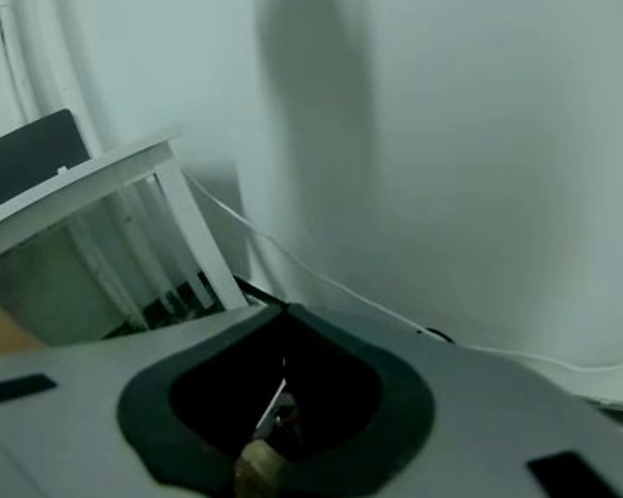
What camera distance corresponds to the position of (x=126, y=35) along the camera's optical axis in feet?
1.887

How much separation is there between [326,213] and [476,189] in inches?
11.31

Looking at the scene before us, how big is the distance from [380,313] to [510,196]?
0.404 m

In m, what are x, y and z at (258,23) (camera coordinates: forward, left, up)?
(0.324, 0.086, 0.376)

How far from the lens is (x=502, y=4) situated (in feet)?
0.506

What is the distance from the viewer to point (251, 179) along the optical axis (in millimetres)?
629

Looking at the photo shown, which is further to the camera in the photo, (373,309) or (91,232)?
(91,232)

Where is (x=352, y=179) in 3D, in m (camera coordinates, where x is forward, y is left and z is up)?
(0.435, -0.073, 0.117)

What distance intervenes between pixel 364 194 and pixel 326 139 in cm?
11.6

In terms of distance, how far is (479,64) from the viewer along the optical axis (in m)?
0.212

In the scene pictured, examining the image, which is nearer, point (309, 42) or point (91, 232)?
point (309, 42)

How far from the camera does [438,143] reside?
305mm

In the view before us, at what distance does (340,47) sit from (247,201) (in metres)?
0.496

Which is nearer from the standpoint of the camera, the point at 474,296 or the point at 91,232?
the point at 474,296

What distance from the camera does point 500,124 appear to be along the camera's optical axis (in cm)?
24.4

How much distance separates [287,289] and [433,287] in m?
0.504

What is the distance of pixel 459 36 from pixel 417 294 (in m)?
0.438

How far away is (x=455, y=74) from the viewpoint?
0.235m

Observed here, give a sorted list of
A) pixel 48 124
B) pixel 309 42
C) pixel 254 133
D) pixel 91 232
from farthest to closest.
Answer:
pixel 91 232
pixel 48 124
pixel 254 133
pixel 309 42

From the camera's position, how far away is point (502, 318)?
0.413 m

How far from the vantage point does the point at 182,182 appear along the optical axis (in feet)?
1.651

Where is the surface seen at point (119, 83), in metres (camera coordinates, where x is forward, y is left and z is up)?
(0.764, 0.813, 0.650)

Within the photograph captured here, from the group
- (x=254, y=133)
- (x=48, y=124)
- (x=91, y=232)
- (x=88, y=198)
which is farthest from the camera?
(x=91, y=232)
